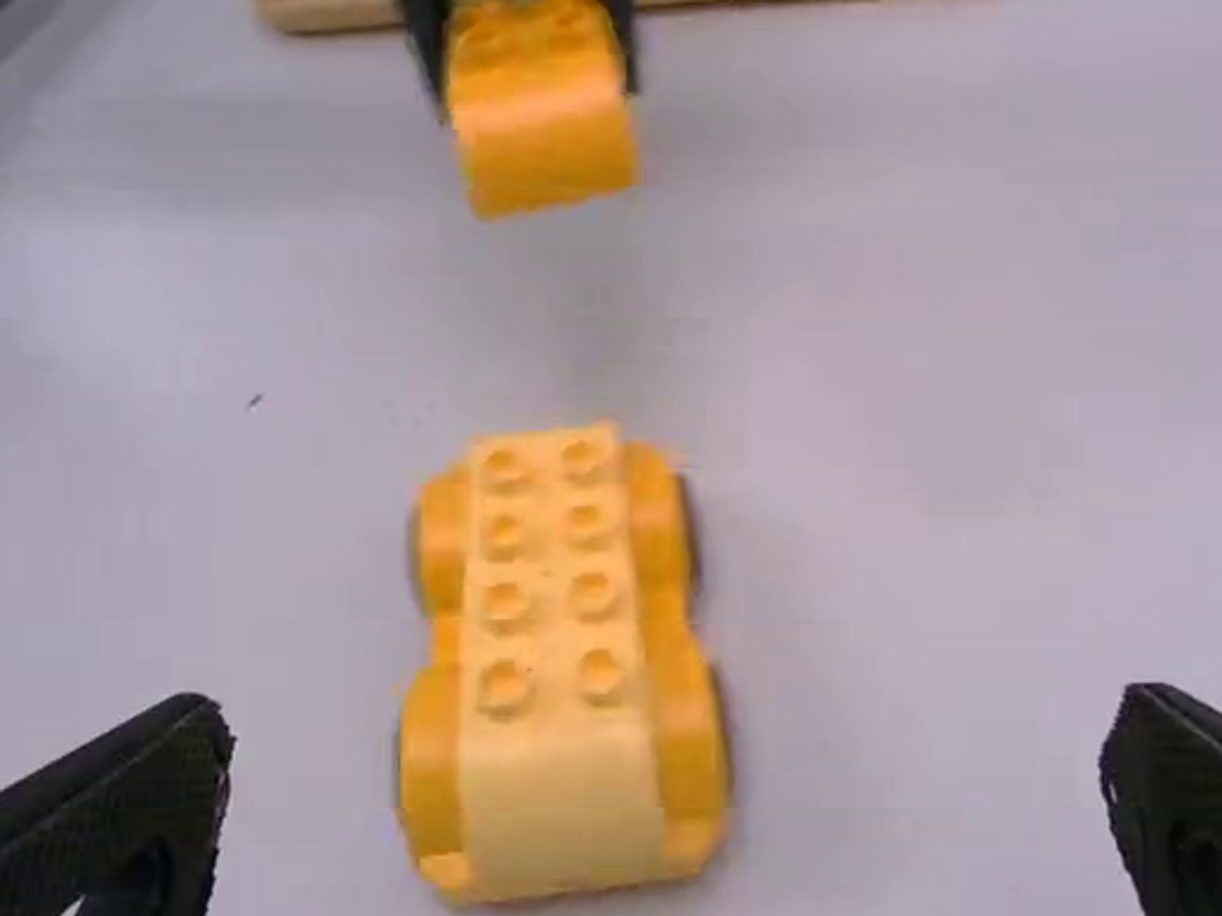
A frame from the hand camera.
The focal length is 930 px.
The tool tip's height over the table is 92mm.
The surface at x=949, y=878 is 0mm above the table.
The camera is 184mm above the table.
